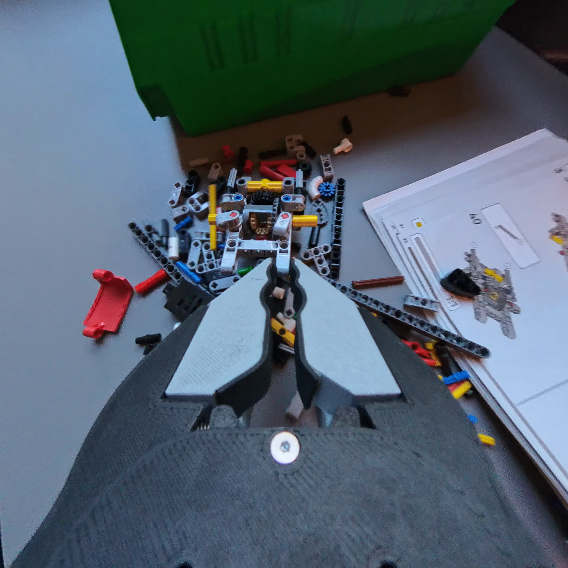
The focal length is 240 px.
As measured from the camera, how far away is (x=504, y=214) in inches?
7.61

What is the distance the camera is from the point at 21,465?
150 millimetres

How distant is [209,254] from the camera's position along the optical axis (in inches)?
7.11

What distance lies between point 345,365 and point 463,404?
0.147 m

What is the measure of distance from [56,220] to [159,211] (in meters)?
0.082

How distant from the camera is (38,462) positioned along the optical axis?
15.1 cm

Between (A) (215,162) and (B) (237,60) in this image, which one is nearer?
(B) (237,60)

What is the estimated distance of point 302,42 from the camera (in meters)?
0.164

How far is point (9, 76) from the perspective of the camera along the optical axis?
0.755ft

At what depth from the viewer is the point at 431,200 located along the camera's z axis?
0.198m

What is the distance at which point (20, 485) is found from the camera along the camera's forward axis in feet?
0.485

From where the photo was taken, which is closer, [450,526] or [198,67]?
[450,526]

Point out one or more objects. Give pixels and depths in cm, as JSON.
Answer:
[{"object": "matte grey tabletop", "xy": [67, 159], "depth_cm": 20.7}]

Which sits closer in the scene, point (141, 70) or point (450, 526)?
point (450, 526)

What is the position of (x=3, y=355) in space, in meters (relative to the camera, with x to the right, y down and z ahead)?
(-0.197, 0.050, 0.167)

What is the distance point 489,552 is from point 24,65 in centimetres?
43.2

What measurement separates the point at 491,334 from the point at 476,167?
143mm

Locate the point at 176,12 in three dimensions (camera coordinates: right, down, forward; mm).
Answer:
(-59, -149, 131)
